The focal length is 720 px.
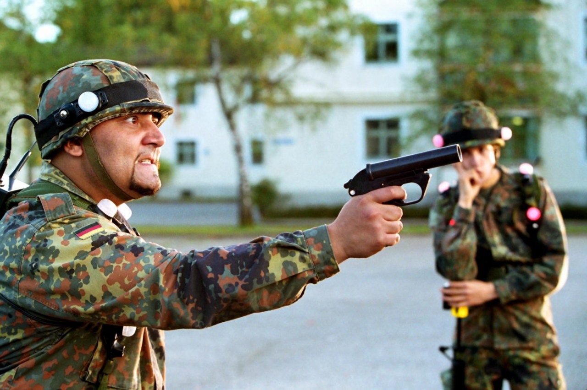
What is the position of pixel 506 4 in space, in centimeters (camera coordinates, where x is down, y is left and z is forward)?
(-580, -647, 2202)

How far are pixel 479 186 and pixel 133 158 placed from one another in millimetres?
2207

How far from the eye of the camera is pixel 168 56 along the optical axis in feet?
62.3

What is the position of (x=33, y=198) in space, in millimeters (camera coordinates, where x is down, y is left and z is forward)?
(10, 765, 2125)

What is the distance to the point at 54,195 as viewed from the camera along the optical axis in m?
2.04

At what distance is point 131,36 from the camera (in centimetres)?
1761

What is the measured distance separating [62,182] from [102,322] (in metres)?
0.48

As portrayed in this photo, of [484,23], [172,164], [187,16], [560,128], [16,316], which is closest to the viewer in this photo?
[16,316]

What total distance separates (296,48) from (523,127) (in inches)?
410

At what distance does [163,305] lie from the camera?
73.6 inches

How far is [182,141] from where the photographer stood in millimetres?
33375

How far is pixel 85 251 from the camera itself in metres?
1.92

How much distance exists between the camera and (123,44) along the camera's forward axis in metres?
18.5

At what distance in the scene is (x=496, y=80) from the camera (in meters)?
21.8

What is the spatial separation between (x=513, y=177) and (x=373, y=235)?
7.31 ft

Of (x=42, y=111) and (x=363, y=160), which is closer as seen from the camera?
(x=42, y=111)

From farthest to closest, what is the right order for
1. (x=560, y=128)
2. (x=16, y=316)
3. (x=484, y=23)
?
1. (x=560, y=128)
2. (x=484, y=23)
3. (x=16, y=316)

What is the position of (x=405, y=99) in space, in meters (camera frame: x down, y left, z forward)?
(-3.63, -4.24, 27.44)

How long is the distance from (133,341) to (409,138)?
818 inches

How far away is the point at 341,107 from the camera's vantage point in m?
27.9

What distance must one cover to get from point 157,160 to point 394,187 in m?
0.80

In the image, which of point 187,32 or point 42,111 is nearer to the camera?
point 42,111

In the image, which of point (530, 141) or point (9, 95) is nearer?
point (9, 95)
